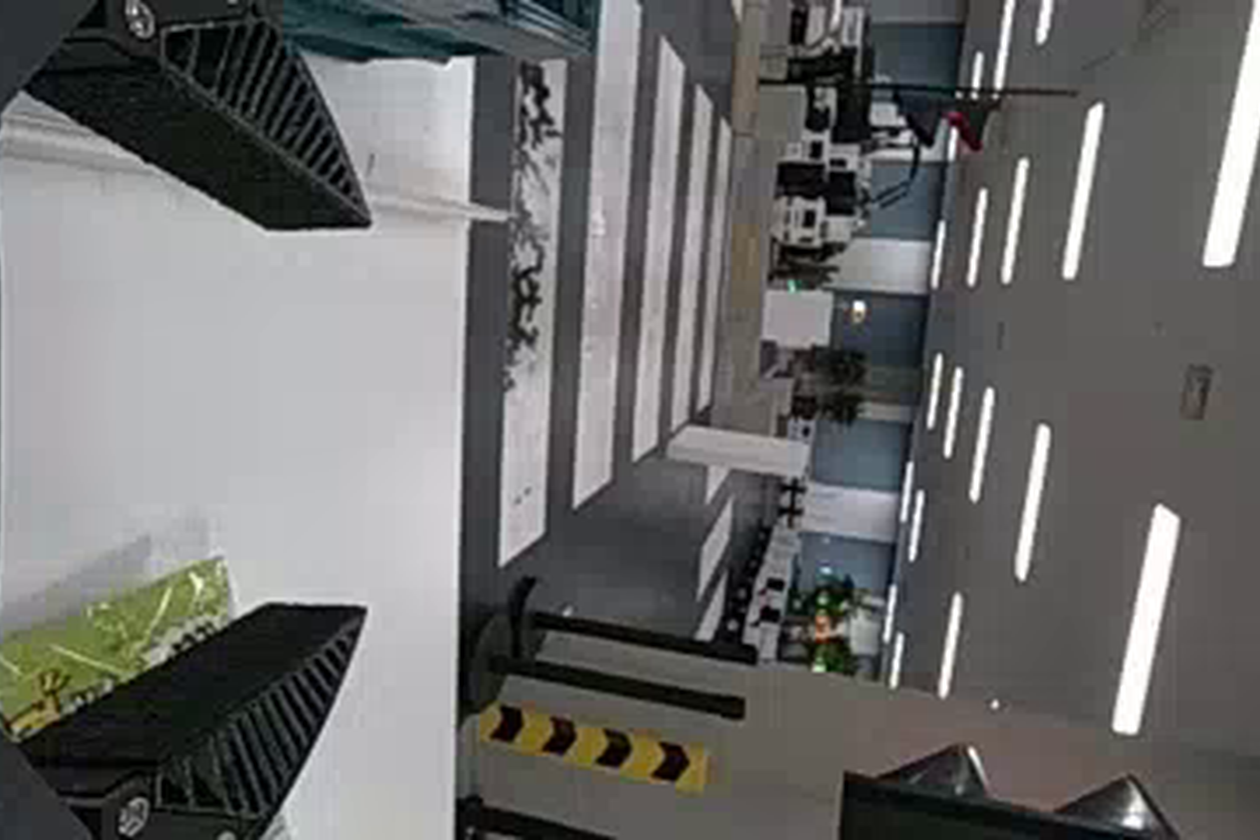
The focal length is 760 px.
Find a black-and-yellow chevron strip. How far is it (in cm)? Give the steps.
Location: (635, 757)
Edge pixels: (479, 723), (705, 772)
Span in pixels = sqrt((705 - 479)^2 + (772 - 723)^2) = 231 px
Real span ≈ 76.3 cm
Depth = focal length * real span / span in pixels = 760 * 76.3 / 231 = 251.0 cm
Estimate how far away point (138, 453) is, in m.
0.36
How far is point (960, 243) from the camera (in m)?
11.11
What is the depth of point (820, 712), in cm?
274.8
